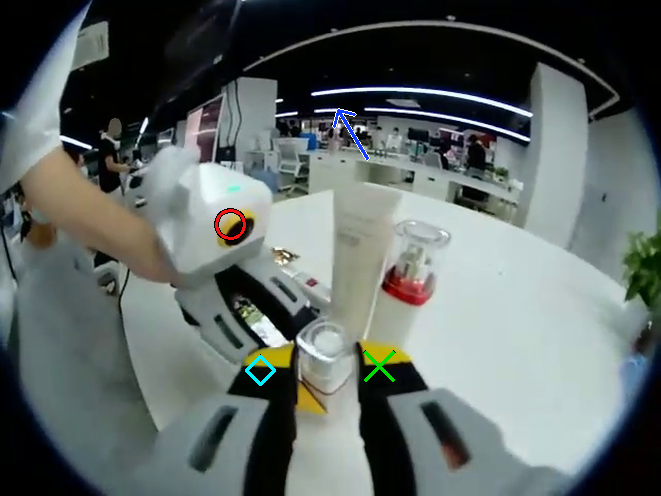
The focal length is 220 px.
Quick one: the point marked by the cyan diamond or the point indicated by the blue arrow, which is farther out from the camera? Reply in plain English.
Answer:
Depth comparison of the point indicated by the blue arrow and the point marked by the cyan diamond: the farther is the point indicated by the blue arrow.
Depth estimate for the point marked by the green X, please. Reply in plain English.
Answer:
The camera's distance to the point marked by the green X comes out to 0.079 meters.
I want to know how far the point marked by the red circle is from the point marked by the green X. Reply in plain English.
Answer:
Measured in 3D, the distance from the point marked by the red circle to the point marked by the green X is 0.102 meters.
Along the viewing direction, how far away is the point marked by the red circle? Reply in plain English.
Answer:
The depth of the point marked by the red circle is 0.111 meters.
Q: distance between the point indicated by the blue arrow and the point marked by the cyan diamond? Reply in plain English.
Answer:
Straight-line distance, the point indicated by the blue arrow to the point marked by the cyan diamond: 5.909 meters.
